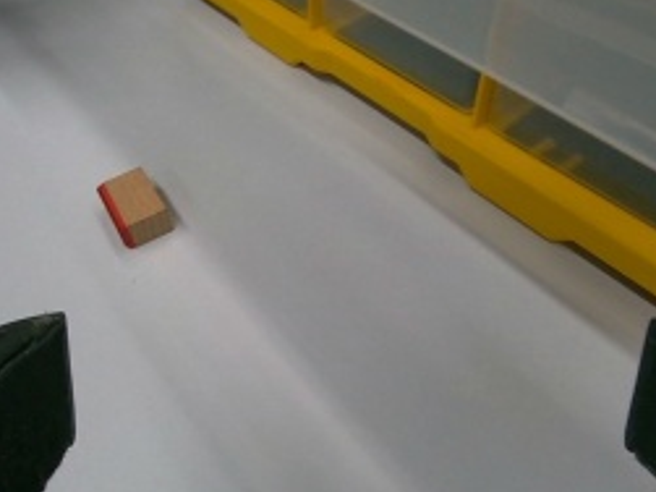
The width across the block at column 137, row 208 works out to 1.1 inches.
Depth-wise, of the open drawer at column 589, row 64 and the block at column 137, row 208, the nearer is the open drawer.
